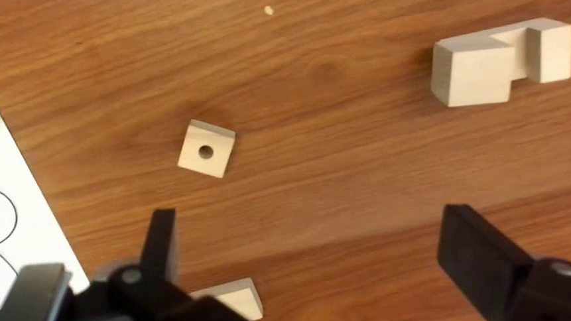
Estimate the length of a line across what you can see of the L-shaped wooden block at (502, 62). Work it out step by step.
Actual span ≈ 3.7 cm
Endpoints: (495, 28), (509, 93)
Span in the image = √((509 − 495)² + (93 − 28)²) = 66 px
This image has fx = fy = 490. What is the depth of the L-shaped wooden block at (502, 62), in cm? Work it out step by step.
Depth = focal length × actual span ÷ span in the image = 490 × 3.7 ÷ 66 = 27.5 cm
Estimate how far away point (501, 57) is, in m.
0.256
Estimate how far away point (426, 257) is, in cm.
34.4
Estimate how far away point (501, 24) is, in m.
0.277
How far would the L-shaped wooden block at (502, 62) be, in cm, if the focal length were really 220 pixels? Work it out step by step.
Depth = focal length × actual span ÷ span in the image = 220 × 3.7 ÷ 66 = 12.3 cm
